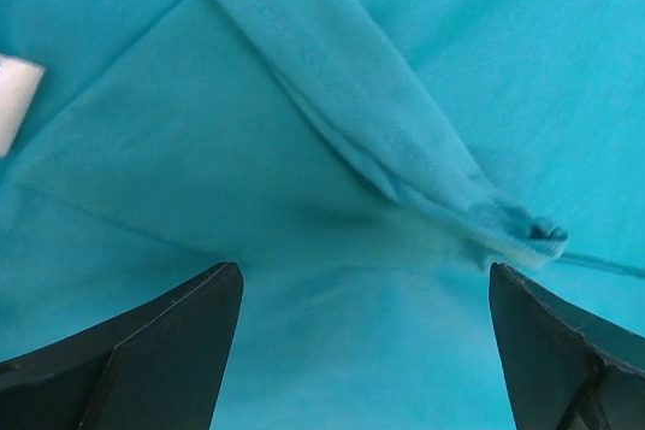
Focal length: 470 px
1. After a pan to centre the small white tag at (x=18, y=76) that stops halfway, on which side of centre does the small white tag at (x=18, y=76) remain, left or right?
Left.
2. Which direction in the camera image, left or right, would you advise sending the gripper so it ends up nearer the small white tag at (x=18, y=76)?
Left.
